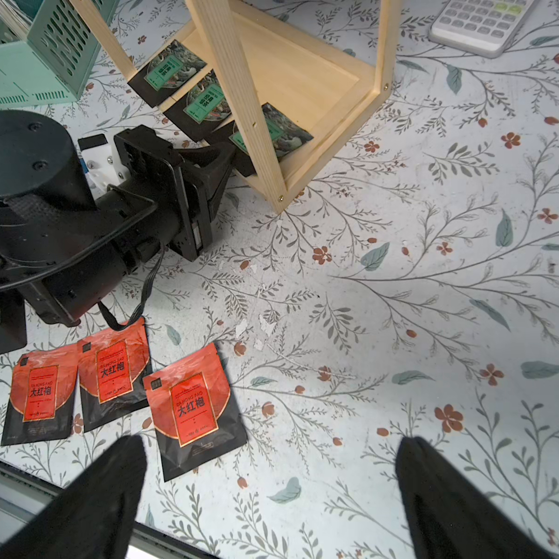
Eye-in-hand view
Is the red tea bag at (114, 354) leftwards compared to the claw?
Yes.
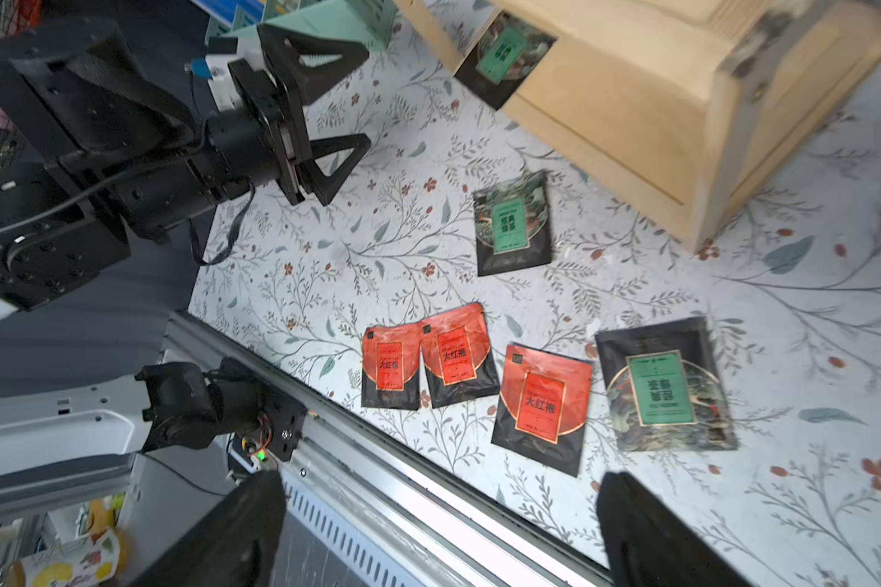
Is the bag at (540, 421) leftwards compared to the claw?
No.
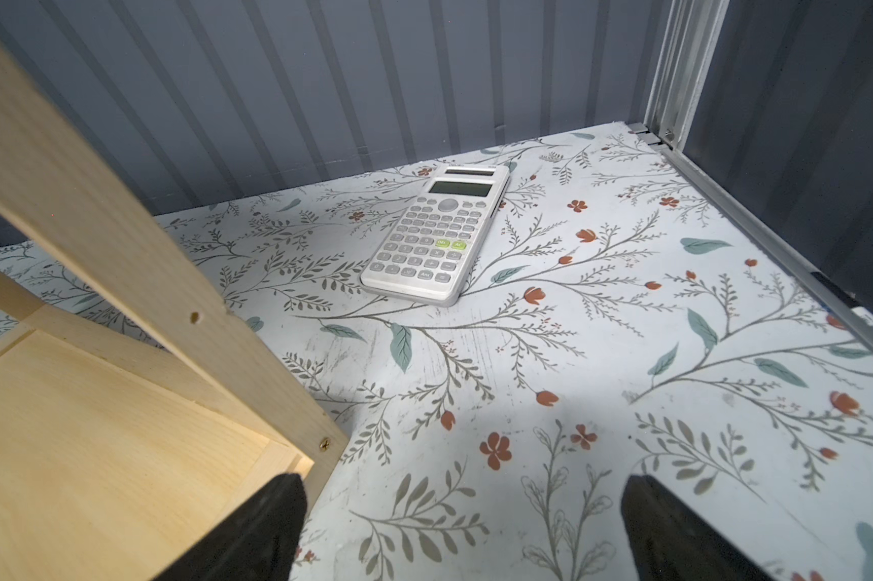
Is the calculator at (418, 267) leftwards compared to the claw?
Yes.
